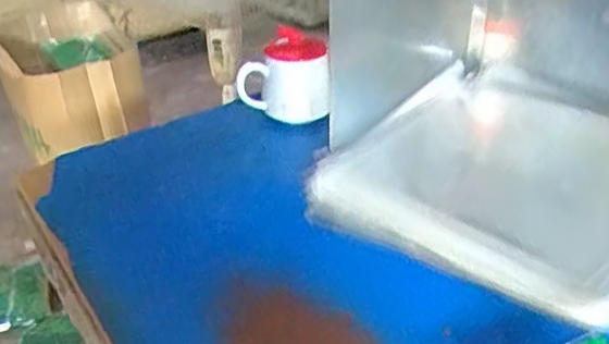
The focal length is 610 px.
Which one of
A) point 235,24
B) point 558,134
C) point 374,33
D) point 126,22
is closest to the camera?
point 374,33

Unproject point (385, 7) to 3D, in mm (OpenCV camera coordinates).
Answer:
(89, -181, 670)

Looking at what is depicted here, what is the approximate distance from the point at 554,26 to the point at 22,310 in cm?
124.6

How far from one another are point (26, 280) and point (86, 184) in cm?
90.4

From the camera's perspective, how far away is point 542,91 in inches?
30.17

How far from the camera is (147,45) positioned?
179.7 centimetres

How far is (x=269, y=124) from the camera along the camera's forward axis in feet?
2.390

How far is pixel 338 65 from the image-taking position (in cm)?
65.7

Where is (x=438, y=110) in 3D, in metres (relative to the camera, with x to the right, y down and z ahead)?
(0.172, -0.079, 0.782)

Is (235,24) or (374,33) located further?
(235,24)

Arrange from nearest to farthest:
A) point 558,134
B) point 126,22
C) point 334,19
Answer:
point 334,19 → point 558,134 → point 126,22

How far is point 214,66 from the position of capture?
1.265 m

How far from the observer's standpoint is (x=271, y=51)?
27.92 inches

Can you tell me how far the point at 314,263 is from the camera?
1.974 feet

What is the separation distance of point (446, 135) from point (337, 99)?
0.193 m

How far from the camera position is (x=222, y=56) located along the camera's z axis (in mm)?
1246

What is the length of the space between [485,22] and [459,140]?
0.157 metres

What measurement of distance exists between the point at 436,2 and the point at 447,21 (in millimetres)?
38

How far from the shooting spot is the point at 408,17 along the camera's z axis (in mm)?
711

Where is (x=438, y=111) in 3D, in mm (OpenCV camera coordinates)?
(172, -77, 782)

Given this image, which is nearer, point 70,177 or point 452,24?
point 70,177

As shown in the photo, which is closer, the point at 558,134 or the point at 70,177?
the point at 70,177

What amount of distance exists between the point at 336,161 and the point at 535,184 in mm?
288
